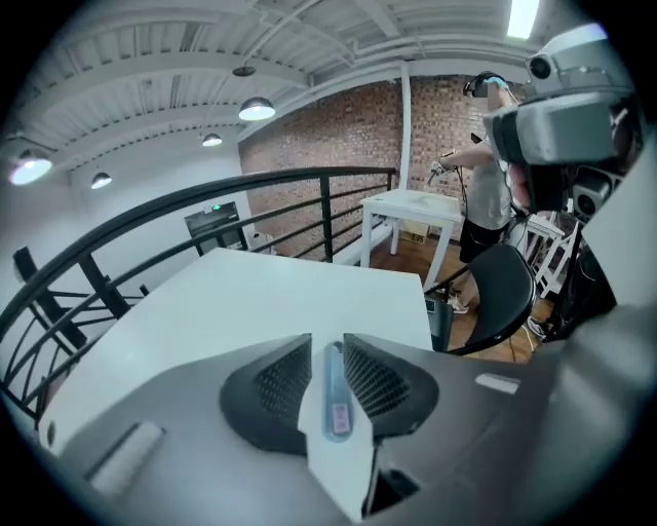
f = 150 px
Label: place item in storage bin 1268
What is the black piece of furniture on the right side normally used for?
It is a chair, used for sitting on.
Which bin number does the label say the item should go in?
Bin 1268
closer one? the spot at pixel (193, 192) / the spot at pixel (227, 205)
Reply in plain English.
The spot at pixel (193, 192), I think.
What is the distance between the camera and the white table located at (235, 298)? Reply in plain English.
Around 0.27 m.
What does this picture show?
It shows a wide-angle view from a robot's gripper in a loft-like room with white tables, a railing and a brick wall.
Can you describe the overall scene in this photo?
A gripper holds a slim, translucent bluish object over a white surface beside a dark curved railing. Behind it are a brick wall, white tables, a black chair and someone standing near robotic equipment. Dome-shaped lamps hang from a white ceiling with exposed beams and pipes.
